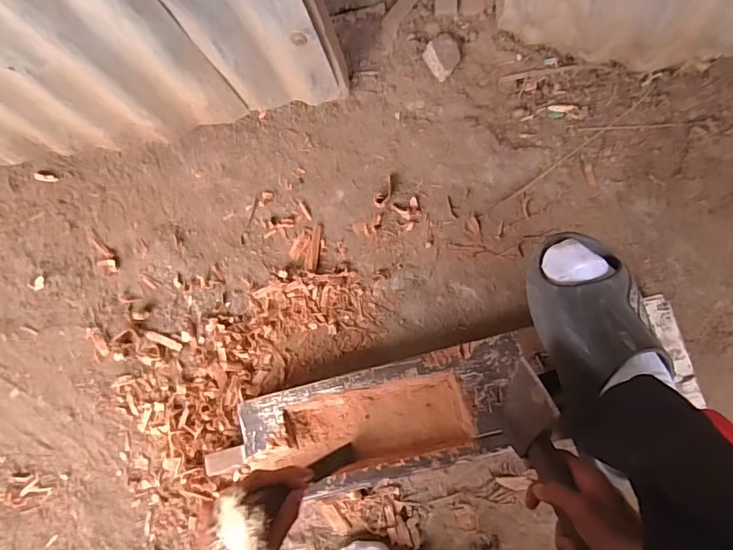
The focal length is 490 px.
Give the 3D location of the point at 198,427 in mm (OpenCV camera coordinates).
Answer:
(-224, 208, 674)

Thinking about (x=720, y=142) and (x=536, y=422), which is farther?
(x=720, y=142)

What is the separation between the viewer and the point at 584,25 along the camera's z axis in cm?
61.5

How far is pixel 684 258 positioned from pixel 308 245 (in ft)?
1.650

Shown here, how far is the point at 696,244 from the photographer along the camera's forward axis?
606 mm

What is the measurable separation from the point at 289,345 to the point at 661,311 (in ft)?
1.565

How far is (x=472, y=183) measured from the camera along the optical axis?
663mm

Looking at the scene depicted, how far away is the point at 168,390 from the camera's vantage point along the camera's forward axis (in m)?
0.704

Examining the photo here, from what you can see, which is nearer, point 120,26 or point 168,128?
point 120,26

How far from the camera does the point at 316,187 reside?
70.8cm

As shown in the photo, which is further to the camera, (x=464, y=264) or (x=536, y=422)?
(x=464, y=264)

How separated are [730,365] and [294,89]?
66.5cm

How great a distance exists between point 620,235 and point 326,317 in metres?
0.409

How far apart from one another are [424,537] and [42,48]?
0.707 meters

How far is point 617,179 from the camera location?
0.634m

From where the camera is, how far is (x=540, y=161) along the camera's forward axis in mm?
658

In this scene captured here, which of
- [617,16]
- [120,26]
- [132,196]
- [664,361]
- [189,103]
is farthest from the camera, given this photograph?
[132,196]

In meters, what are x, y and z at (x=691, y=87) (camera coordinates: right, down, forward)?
(0.441, -0.252, 0.638)

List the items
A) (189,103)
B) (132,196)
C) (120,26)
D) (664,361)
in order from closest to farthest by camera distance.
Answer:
(664,361) → (120,26) → (189,103) → (132,196)

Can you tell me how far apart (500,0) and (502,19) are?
2.7 cm

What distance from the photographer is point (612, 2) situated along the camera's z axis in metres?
0.562

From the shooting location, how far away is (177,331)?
718 millimetres

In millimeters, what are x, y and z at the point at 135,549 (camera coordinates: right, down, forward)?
(-311, 373, 675)
